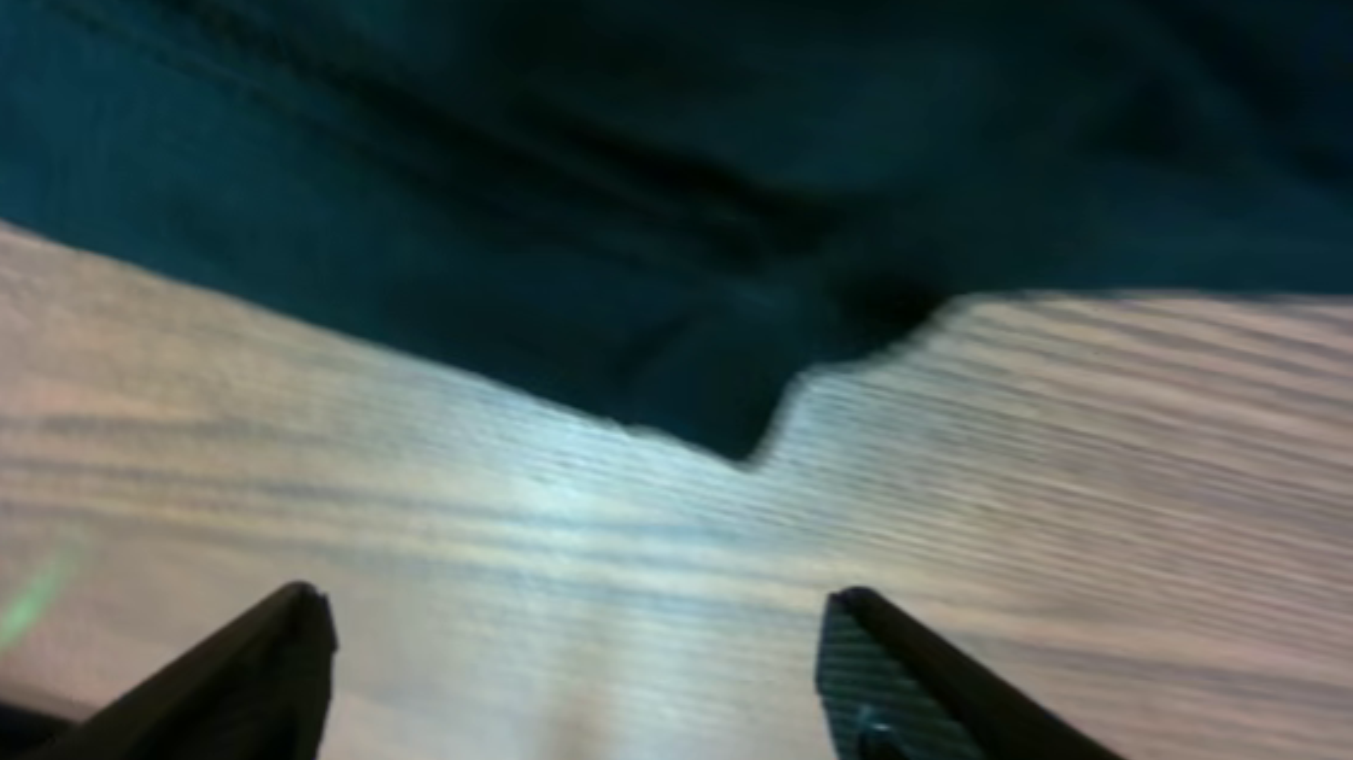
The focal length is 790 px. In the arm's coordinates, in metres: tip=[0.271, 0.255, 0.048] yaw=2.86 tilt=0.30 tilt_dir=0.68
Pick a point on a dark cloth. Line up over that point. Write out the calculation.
Dark cloth: at (616, 150)
Spot straight below the gripper: (630, 349)
Error right in the picture ≈ -0.004 m
Error up in the picture ≈ 0.036 m
Picture right, in the arm's axes = (cos(yaw), sin(yaw)) = (cos(2.86), sin(2.86)) = (-0.961, 0.278)
Picture up, in the arm's axes = (-sin(yaw), cos(yaw)) = (-0.278, -0.961)
Move = error right * picture right + error up * picture up = -0.004 * (-0.961, 0.278) + 0.036 * (-0.278, -0.961) = (-0.006, -0.036) m
New position = tip + move = (0.271, 0.255) + (-0.006, -0.036) = (0.265, 0.219) m
Length of the move = sqrt((-0.006)^2 + (-0.036)^2) = 0.036 m
Lined up before moving (within 0.02 m)? 0.036 >= 0.02, so no
